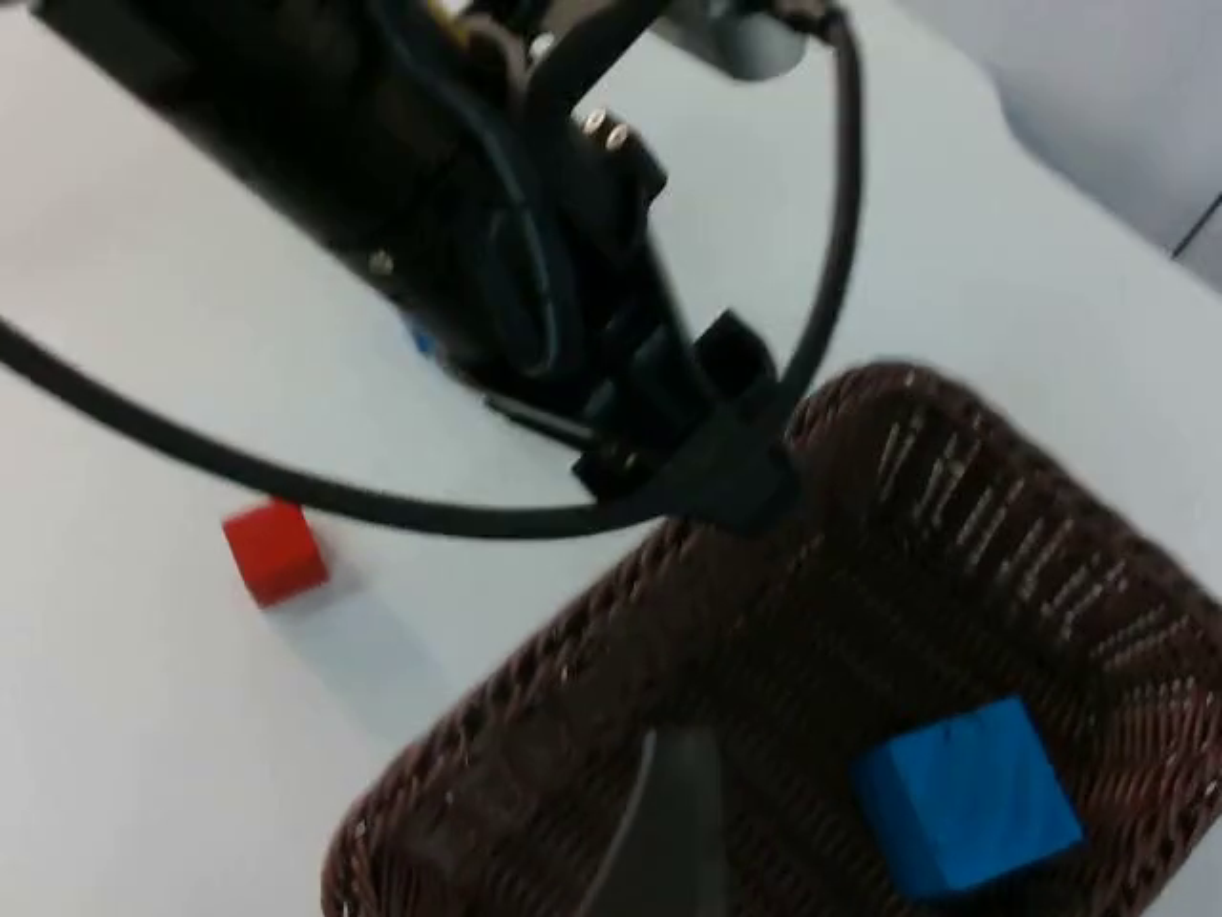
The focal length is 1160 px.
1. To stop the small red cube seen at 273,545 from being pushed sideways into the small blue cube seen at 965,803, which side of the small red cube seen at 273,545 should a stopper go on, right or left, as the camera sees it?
Right.
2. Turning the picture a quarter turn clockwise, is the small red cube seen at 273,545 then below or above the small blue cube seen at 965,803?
Above.
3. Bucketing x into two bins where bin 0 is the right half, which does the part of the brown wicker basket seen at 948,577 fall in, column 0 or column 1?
Column 0.
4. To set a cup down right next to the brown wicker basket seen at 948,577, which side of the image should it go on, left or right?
Right.
